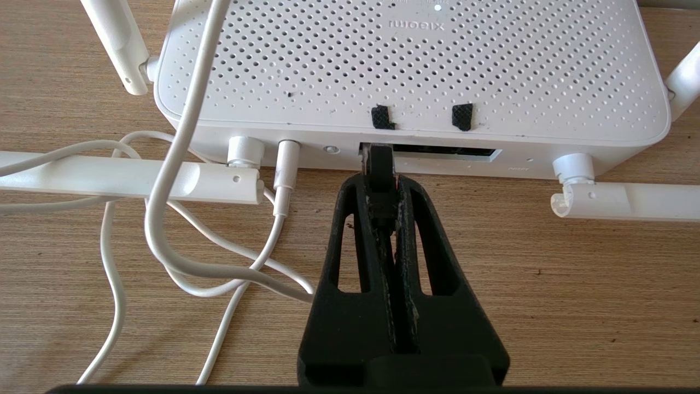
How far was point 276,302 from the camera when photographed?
152mm

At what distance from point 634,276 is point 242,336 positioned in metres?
0.170

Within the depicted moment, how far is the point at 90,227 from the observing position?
6.33 inches

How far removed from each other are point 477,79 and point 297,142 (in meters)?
0.077

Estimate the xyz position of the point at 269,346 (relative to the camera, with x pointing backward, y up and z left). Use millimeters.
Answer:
(-146, -59, 32)

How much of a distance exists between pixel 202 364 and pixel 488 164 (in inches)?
5.75

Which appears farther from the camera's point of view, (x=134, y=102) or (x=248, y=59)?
(x=134, y=102)

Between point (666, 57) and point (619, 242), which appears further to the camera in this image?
point (666, 57)

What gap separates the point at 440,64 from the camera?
147mm

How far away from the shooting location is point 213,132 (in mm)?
142

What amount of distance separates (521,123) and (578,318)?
87 millimetres

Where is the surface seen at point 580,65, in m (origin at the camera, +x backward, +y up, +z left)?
(-0.146, 0.056, -0.095)

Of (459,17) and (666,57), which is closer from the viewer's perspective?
(459,17)

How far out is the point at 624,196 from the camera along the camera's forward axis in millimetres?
135

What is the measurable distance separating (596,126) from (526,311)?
8.0 centimetres

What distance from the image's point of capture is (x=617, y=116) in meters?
0.138

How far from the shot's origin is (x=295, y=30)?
0.154 metres

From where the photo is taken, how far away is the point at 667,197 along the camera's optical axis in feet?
0.439

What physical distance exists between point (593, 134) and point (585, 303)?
7.2 cm

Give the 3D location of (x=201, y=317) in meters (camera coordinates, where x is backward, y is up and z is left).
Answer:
(-0.149, -0.049, 0.062)

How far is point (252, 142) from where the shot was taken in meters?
0.144
